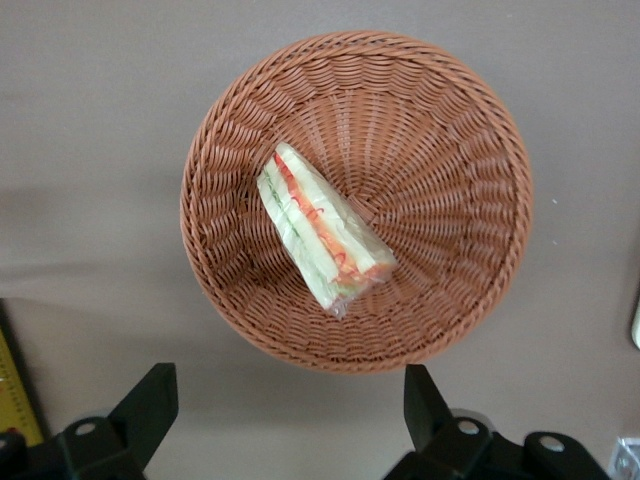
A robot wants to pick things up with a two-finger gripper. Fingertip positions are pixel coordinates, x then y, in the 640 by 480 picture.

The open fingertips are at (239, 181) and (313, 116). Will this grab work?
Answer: No

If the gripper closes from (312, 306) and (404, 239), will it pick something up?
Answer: Yes

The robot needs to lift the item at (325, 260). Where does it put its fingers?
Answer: [[288, 291], [372, 204]]

